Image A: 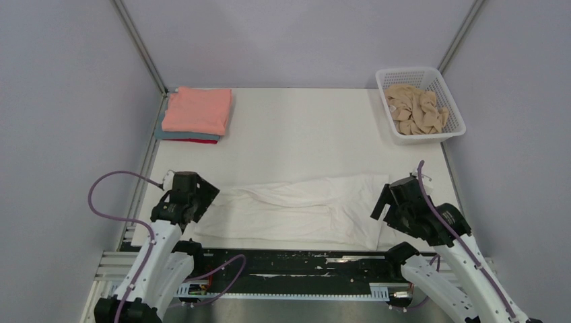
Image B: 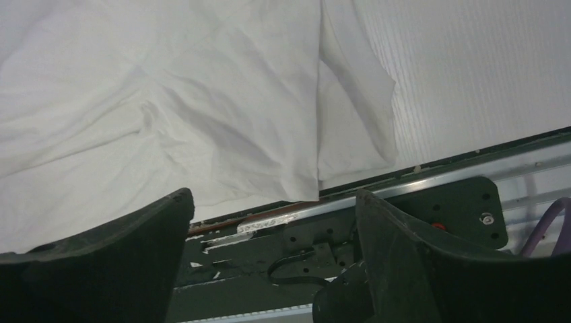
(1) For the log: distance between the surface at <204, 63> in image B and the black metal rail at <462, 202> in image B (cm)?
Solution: About 26.7 cm apart.
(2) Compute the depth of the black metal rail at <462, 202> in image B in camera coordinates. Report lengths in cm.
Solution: It's 25.6 cm away.
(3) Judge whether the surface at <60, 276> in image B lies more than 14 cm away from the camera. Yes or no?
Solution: no
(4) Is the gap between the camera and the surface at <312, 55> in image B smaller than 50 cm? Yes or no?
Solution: yes
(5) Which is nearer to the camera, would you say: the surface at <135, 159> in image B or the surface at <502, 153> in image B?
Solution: The surface at <502, 153> in image B is closest.
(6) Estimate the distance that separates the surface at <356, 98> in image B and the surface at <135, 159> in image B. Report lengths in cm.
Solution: 24.3 cm or so.
